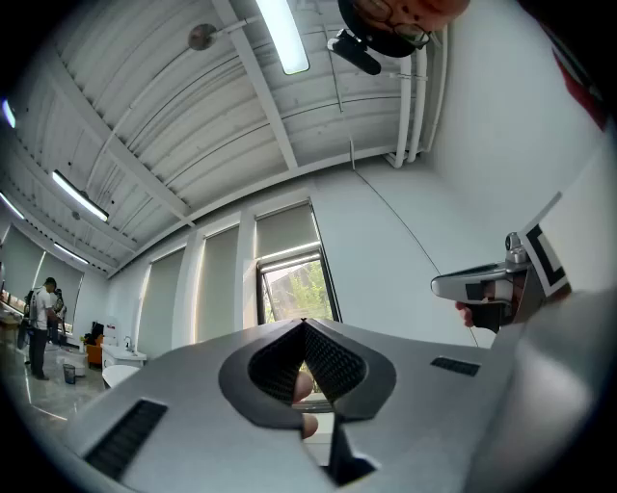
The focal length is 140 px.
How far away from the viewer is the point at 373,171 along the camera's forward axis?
4.698ft

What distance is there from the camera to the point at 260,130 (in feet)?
3.899

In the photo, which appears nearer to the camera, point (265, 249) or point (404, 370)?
point (404, 370)

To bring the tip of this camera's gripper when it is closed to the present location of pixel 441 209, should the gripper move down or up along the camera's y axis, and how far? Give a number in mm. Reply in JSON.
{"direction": "up", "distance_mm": 400}

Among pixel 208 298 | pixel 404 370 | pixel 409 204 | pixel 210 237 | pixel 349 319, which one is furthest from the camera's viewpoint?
pixel 210 237

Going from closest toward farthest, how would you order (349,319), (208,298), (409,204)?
(349,319), (409,204), (208,298)

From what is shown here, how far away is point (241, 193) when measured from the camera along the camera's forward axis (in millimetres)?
1579

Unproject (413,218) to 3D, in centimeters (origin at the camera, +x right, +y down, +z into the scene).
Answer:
(89.5, -25.2, 106.4)

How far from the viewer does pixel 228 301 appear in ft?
4.471

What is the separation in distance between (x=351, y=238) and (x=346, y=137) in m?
1.143

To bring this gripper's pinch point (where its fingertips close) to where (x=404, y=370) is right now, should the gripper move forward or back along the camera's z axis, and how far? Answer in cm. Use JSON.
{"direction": "back", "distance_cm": 6.9}

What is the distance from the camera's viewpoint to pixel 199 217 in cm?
190.0

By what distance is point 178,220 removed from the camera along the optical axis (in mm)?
1790

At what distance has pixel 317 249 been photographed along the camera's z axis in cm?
141.5

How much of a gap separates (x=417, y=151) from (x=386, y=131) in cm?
41.7

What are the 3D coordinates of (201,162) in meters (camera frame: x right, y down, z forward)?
(-1.208, -0.976, 1.299)

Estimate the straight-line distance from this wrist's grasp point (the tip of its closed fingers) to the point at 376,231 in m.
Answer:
1.147

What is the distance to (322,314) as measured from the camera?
1.420m

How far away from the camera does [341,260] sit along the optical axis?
1.062 meters

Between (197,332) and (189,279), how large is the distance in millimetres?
635

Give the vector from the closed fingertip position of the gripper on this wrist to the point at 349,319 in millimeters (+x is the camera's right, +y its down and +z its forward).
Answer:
(263, 408, 753)

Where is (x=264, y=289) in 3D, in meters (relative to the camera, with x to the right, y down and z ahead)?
(-0.458, 0.448, 1.498)

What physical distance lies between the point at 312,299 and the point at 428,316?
1.037m

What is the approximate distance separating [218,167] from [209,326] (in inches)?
70.86

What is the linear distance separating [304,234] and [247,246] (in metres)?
0.594

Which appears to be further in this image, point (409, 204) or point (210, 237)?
point (210, 237)

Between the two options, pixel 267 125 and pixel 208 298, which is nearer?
pixel 267 125
